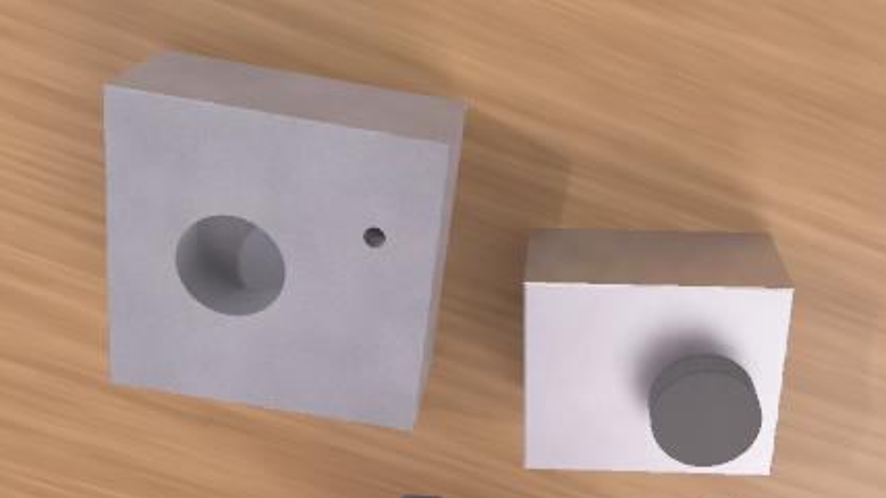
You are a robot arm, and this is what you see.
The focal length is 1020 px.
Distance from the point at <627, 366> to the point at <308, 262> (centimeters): 7.6 cm
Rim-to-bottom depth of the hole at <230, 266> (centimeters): 1.4 cm
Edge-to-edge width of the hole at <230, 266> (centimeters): 2.5 cm
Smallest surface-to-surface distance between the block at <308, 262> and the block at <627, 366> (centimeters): 2.0 cm
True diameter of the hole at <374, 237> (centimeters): 0.5 cm
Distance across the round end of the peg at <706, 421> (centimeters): 2.5 cm
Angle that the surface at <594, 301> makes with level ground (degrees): 0 deg
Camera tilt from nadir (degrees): 24 deg
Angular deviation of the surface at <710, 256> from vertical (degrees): 0 deg
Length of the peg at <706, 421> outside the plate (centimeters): 0.9 cm
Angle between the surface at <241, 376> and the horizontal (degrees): 0 deg
